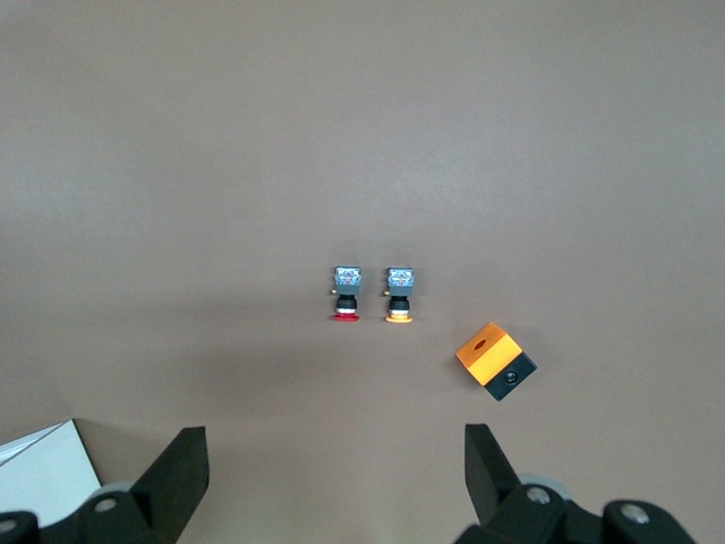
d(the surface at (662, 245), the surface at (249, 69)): 64.5 cm.
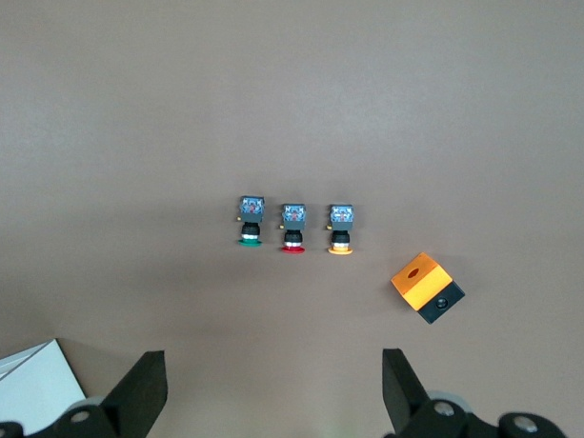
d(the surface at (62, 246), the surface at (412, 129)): 59.6 cm.
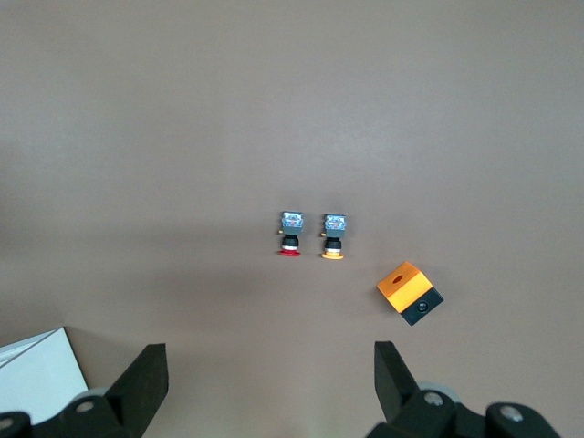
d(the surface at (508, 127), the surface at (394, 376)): 63.8 cm.
